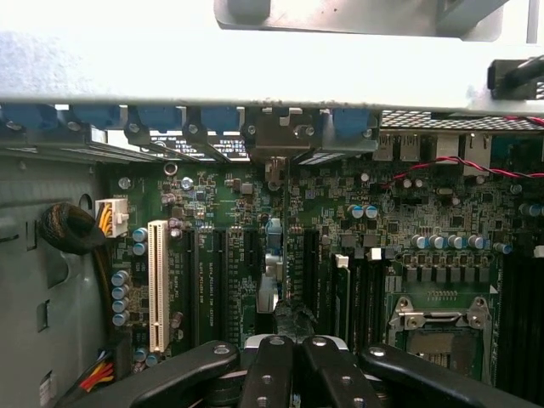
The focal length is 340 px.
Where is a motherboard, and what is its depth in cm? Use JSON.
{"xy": [388, 246], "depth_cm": 23.3}
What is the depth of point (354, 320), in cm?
23.3
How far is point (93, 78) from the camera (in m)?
0.074
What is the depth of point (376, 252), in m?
0.215
